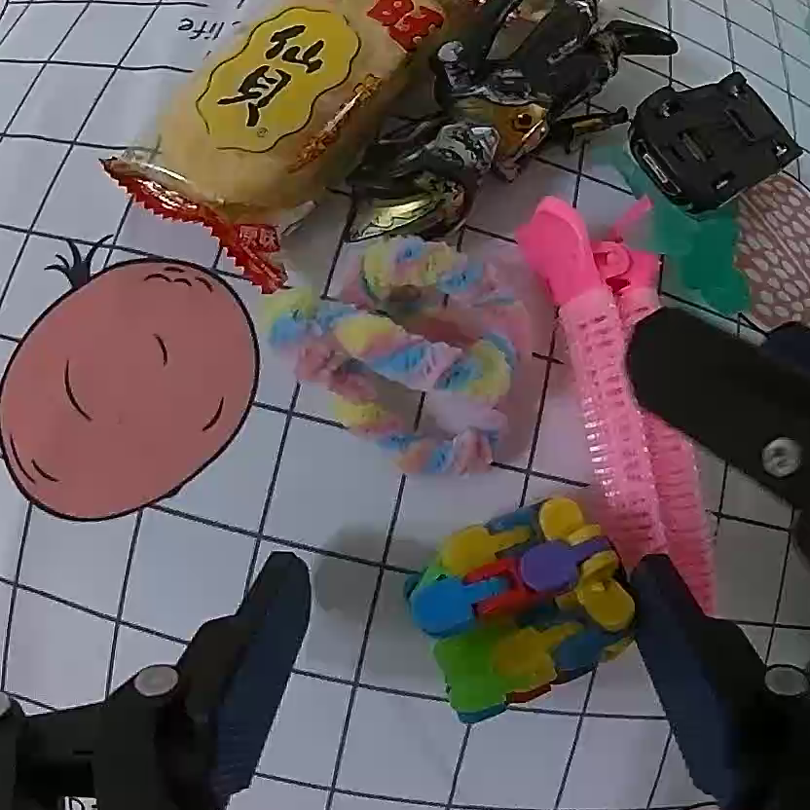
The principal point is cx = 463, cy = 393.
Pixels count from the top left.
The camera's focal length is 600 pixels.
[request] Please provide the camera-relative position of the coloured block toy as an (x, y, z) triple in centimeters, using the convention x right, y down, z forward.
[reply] (1.2, 3.8, 10.9)
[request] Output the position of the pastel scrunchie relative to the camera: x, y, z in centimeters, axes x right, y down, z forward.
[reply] (-1.0, -1.0, 11.1)
